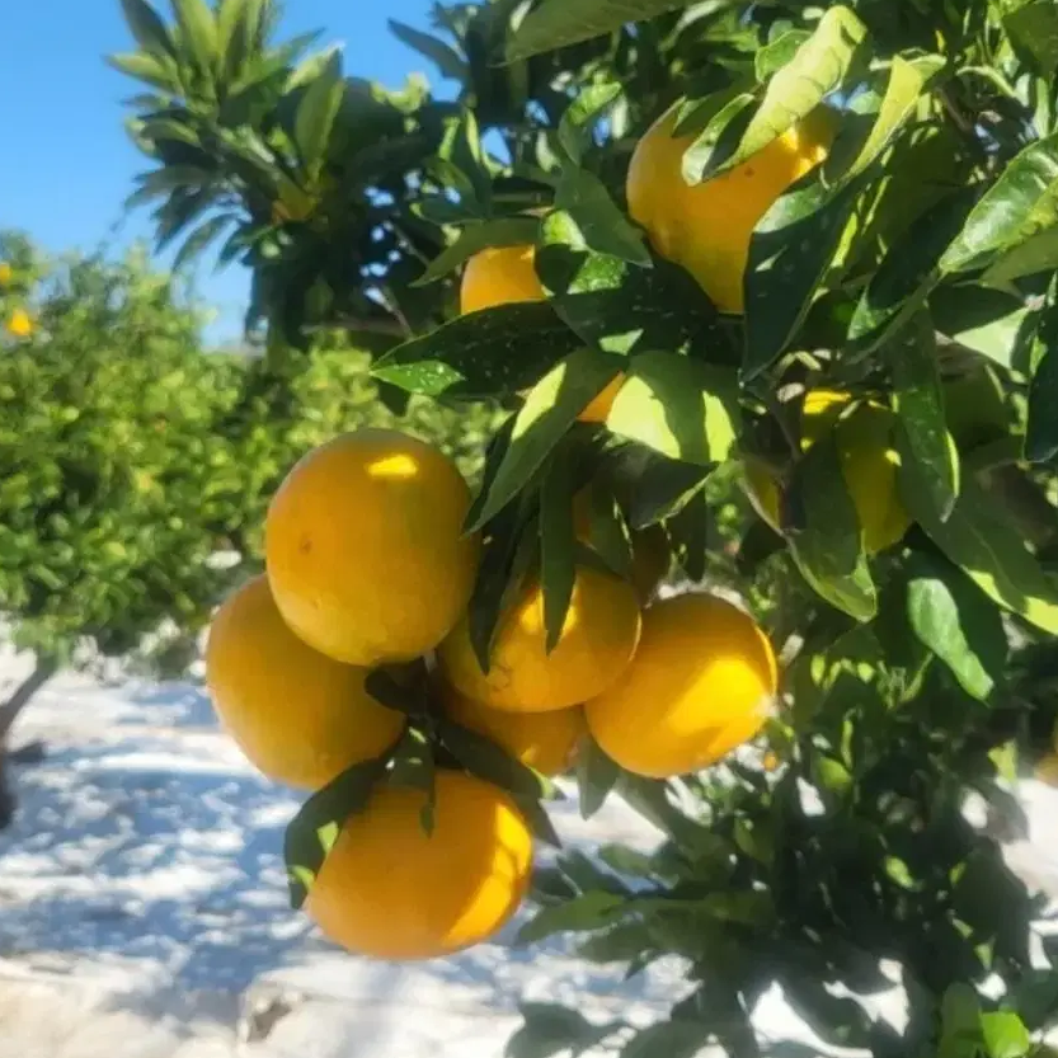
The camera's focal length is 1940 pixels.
Along the viewing direction, how far away is the yellow-orange citrus fruit located at (370, 548)? Give it in m. 0.72 m
Between the green leaf located at (1054, 180) and the yellow-orange citrus fruit located at (370, 548), how far is it? Give it in m. 0.30 m
Tell me how far into the scene the green leaf located at (1054, 180) sits, measured from the camera. Give it in m. 0.52 m
Give me the depth of the spot at (26, 487). Give it in m. 3.96 m
At what distance from the camera does the spot at (102, 1031) appear? Give it in m. 3.31 m
Which has more distance from the camera: the spot at (992, 904) or the spot at (447, 1025)? the spot at (447, 1025)
